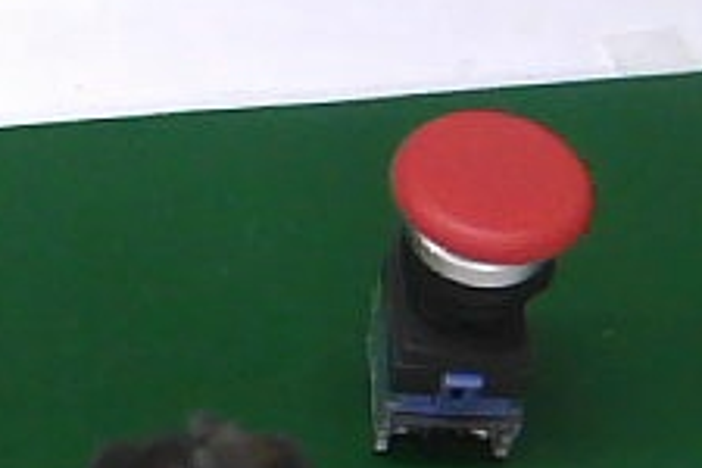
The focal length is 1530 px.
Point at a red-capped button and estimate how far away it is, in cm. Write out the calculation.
Position in the image: (494, 188)
Endpoints: (394, 187), (591, 187)
Span in the image = 591 - 394 = 197 px
Real span: about 3.7 cm
Depth = focal length * real span / span in the image = 1530 * 3.7 / 197 = 28.7 cm
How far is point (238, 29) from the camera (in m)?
0.53
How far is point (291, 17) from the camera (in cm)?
53.2
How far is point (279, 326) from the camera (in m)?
0.36
